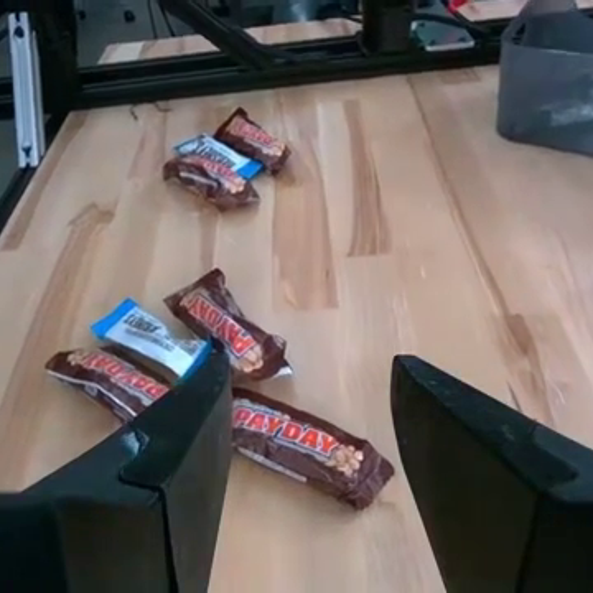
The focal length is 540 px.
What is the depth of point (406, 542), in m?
0.243
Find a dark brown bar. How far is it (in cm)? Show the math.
Pixel: (302, 445)
Edges: (291, 477), (318, 419)
Size in pixels = √((318 - 291)² + (477 - 419)²) = 64 px
Actual size ≈ 3.3 cm
Distance = focal length · actual size / size in pixels = 540 · 3.3 / 64 = 27.8 cm
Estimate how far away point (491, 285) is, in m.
0.347
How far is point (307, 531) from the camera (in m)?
0.252
